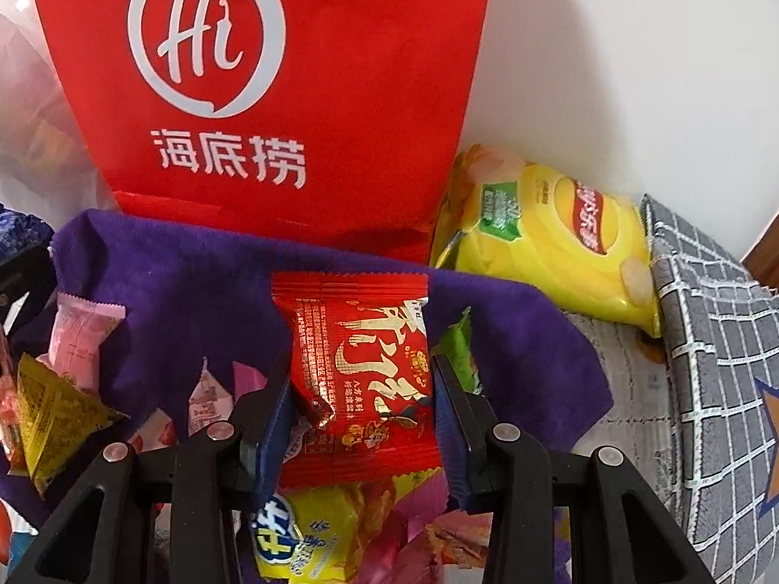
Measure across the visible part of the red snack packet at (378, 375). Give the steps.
True size: about 4.1 cm
Edges: (291, 379), (429, 374)
Apparent size = sqrt((429 - 291)^2 + (379 - 374)^2) = 138 px
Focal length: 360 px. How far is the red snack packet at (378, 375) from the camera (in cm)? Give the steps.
Depth = focal length * true size / apparent size = 360 * 4.1 / 138 = 10.7 cm
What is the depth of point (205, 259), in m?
0.213
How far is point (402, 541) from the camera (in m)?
0.112
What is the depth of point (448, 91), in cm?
11.7
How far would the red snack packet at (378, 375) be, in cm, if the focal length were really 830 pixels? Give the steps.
Depth = focal length * true size / apparent size = 830 * 4.1 / 138 = 24.7 cm
